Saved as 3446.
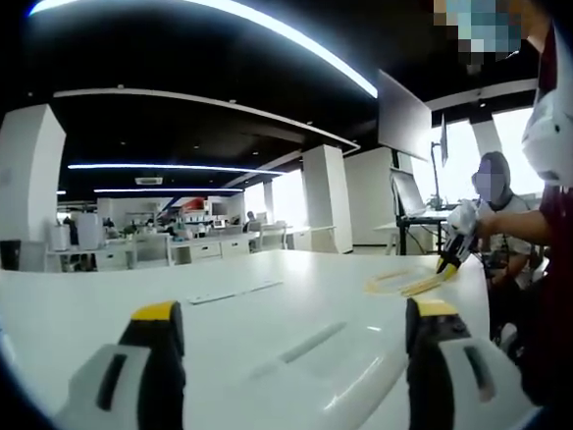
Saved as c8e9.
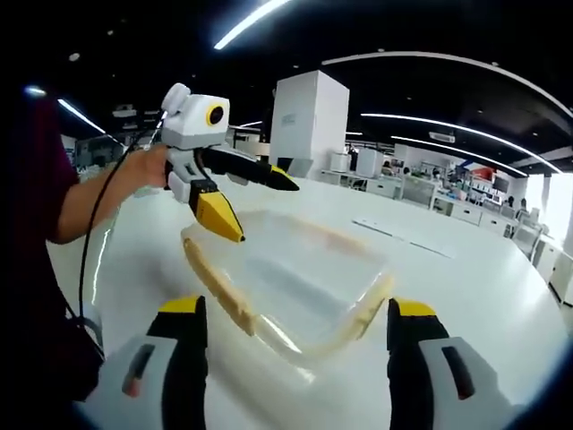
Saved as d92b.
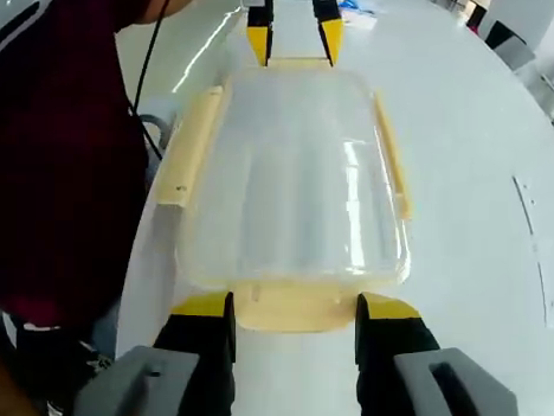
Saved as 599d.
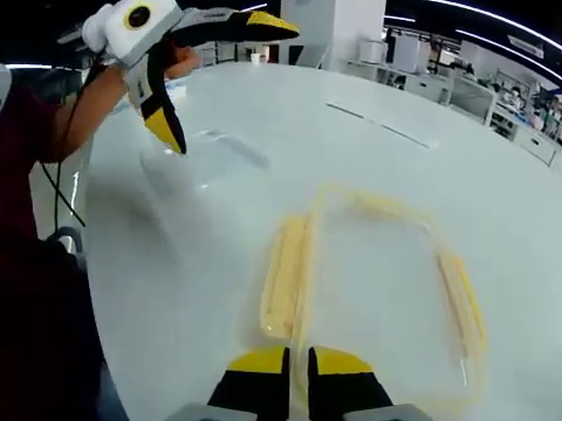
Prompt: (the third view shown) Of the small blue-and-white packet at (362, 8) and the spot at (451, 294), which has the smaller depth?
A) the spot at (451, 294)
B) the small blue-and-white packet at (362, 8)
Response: A

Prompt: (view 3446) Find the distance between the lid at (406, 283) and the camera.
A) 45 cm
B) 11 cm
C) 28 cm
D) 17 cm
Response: A

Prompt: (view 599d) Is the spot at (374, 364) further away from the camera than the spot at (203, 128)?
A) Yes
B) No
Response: B

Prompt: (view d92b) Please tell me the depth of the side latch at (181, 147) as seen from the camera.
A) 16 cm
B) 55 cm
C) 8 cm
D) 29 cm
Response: A

